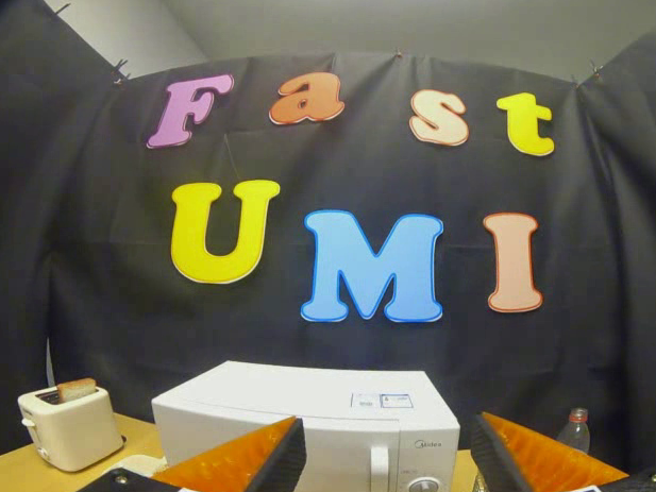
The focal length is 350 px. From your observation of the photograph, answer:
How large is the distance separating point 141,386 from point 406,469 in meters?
0.771

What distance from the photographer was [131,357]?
0.798 m

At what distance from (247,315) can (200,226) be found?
29.3cm

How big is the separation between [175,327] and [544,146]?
46.48 inches

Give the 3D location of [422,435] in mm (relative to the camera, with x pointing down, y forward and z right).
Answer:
(234, 314, 95)

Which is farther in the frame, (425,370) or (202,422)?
(425,370)

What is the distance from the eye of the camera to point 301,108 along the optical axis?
37.41 inches

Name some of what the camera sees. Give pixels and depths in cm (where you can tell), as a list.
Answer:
- white microwave [330,445]: 32.4 cm
- cream toaster [70,426]
- clear bottle [574,433]

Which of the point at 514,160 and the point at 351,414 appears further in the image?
the point at 514,160

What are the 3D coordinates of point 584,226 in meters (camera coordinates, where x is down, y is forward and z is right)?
(-0.080, 0.753, 0.677)

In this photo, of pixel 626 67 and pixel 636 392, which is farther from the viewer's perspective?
pixel 626 67

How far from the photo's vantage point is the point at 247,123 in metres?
0.954

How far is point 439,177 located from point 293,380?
2.181ft

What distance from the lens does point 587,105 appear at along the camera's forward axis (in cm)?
84.1

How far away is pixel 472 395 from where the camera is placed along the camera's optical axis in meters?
0.705

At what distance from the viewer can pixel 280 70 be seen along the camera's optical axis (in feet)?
3.280

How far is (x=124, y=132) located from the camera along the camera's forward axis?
959 millimetres

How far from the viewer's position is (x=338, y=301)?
0.807 m
